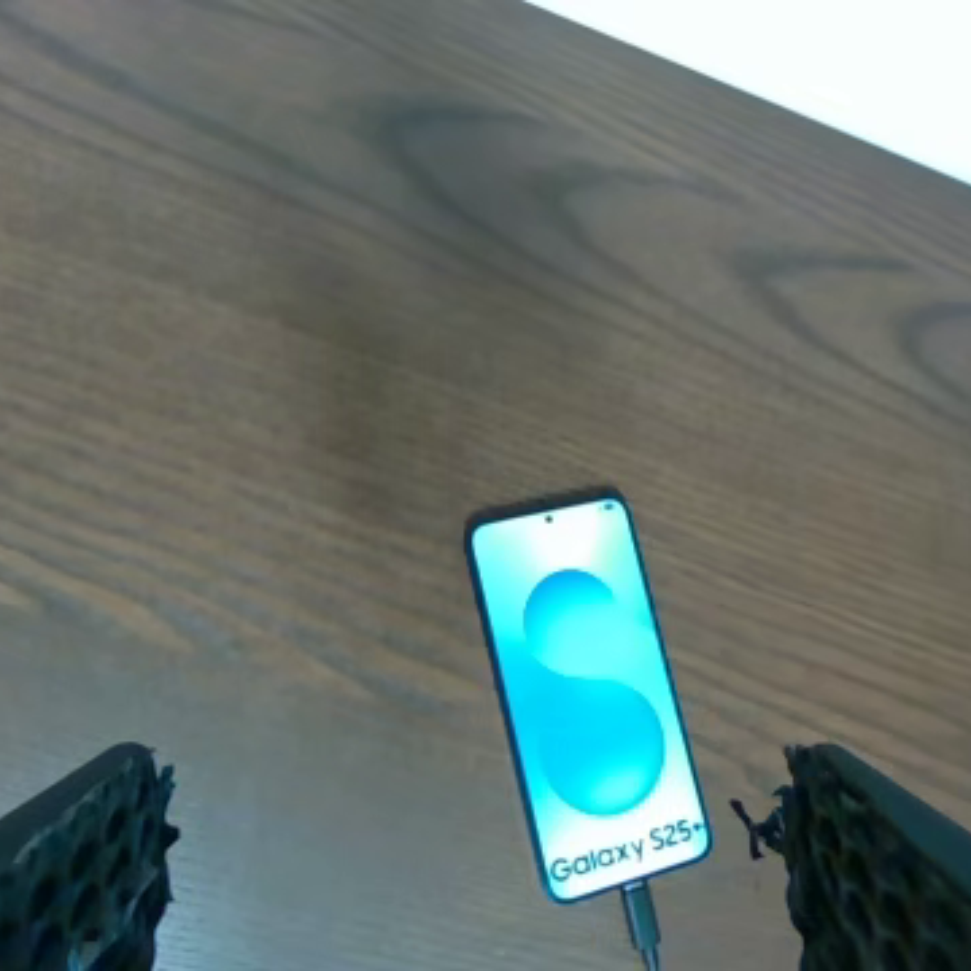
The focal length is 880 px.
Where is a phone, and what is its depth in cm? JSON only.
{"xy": [608, 778], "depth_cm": 35.9}
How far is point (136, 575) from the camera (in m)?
0.34
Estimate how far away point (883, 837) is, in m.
0.07
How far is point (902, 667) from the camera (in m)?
0.41
